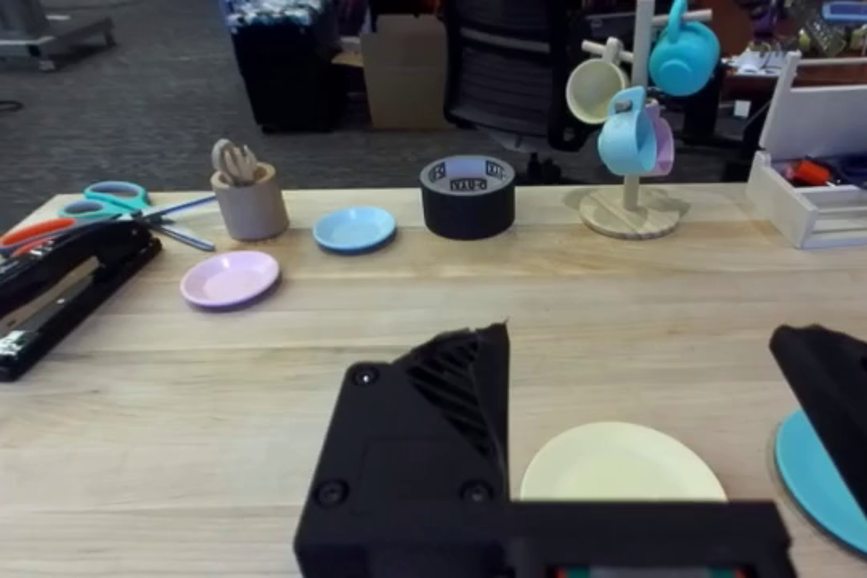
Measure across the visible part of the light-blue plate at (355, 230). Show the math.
True size ≈ 8.0 cm
Edges: (313, 228), (395, 228)
Size in pixels = 395 − 313 = 82 px
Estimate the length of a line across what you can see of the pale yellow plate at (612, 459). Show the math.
True size ≈ 10.1 cm
Edges: (532, 461), (702, 461)
Size in pixels = 702 − 532 = 170 px
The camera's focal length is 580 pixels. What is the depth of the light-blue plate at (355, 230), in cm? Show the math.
Depth = focal length × true size / size in pixels = 580 × 8.0 / 82 = 56.6 cm
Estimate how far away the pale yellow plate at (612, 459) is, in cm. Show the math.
Depth = focal length × true size / size in pixels = 580 × 10.1 / 170 = 34.5 cm
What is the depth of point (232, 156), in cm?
52.0
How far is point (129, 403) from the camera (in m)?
0.398
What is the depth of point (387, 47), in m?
2.922
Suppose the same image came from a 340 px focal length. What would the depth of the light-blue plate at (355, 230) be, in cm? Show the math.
Depth = focal length × true size / size in pixels = 340 × 8.0 / 82 = 33.2 cm
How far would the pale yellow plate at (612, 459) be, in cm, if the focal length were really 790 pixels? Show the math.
Depth = focal length × true size / size in pixels = 790 × 10.1 / 170 = 46.9 cm
